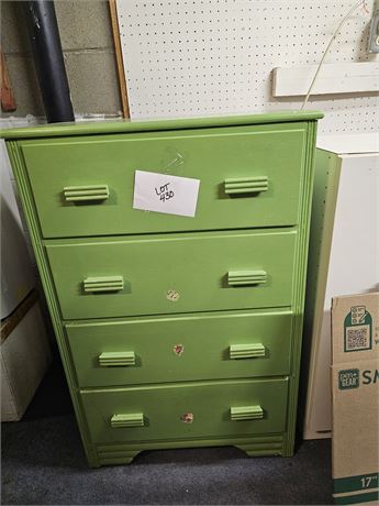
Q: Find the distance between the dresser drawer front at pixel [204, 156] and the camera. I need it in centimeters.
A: 92.4 cm
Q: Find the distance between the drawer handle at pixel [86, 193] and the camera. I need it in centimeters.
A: 93.4 cm
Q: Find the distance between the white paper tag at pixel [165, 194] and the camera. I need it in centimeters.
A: 95.0 cm
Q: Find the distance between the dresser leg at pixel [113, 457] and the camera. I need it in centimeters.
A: 121.9 cm
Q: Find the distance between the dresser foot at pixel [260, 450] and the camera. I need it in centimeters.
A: 121.9 cm
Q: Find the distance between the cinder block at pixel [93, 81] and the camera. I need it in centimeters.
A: 133.1 cm
